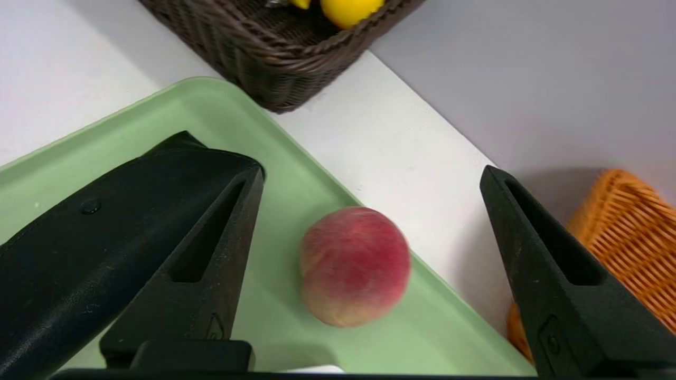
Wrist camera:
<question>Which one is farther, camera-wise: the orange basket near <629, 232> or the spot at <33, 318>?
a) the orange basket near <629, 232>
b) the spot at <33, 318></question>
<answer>a</answer>
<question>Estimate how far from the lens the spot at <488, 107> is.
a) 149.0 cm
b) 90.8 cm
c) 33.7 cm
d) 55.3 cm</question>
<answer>c</answer>
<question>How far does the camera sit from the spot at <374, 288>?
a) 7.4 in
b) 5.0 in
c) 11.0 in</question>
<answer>a</answer>
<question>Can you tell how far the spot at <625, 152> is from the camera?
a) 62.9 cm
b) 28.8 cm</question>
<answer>b</answer>
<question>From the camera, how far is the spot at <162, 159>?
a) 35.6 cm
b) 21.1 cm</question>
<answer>b</answer>
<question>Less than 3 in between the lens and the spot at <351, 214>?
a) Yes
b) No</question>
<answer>b</answer>
